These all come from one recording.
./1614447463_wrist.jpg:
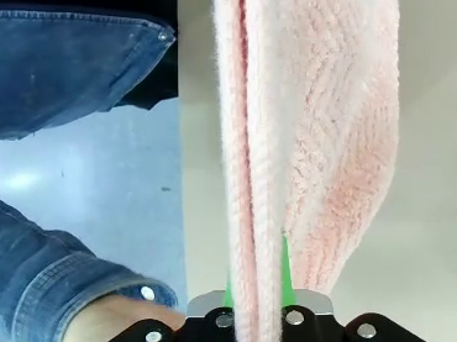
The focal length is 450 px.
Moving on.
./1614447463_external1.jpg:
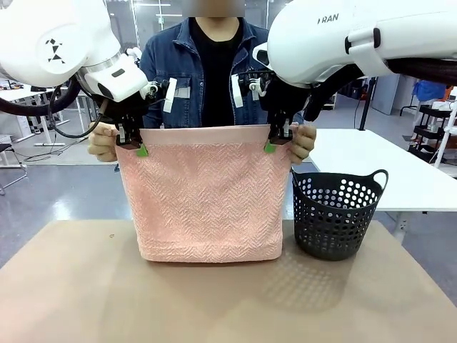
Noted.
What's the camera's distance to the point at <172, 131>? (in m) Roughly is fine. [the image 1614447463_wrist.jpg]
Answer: ~1.72 m.
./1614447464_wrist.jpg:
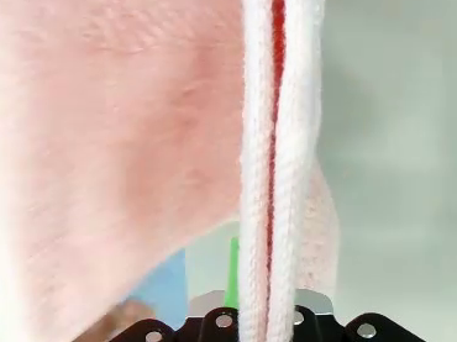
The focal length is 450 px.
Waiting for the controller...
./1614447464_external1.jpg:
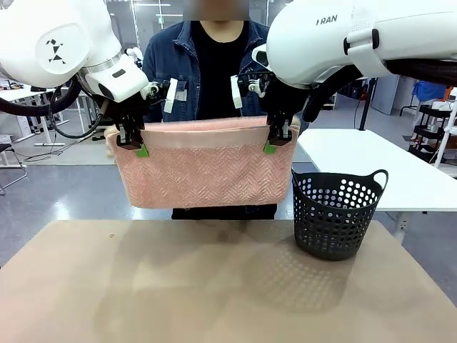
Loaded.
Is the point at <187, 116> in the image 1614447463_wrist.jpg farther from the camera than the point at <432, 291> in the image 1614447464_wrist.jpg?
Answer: Yep.
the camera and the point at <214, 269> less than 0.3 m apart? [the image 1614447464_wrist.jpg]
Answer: Nope.
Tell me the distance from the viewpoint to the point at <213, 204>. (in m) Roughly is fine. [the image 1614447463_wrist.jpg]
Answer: ~0.60 m.
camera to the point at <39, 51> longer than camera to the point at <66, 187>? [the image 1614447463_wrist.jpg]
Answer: Nope.
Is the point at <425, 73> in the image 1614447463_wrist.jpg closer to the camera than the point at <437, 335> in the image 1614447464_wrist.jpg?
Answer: Yep.
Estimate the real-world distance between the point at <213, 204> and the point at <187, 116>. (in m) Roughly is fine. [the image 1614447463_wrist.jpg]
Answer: ~0.12 m.
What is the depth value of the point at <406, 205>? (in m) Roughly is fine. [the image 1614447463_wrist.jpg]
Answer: ~0.48 m.
